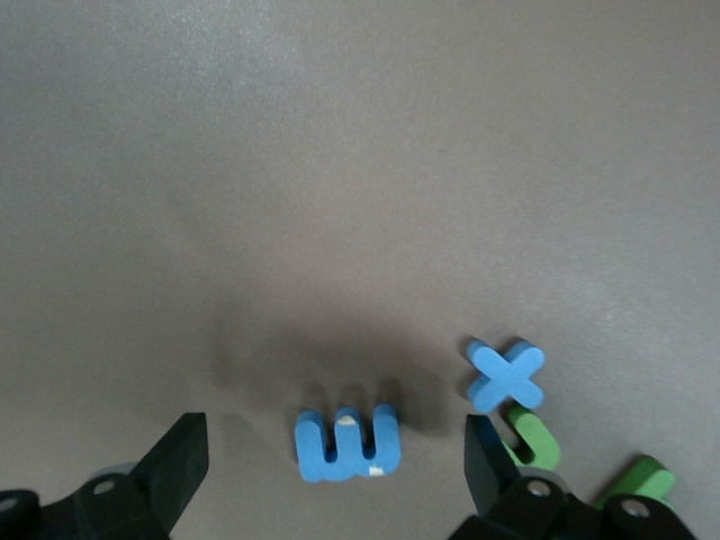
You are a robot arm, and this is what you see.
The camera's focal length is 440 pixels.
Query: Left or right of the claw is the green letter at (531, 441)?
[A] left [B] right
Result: B
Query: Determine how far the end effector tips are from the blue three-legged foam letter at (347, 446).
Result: 0.012 m
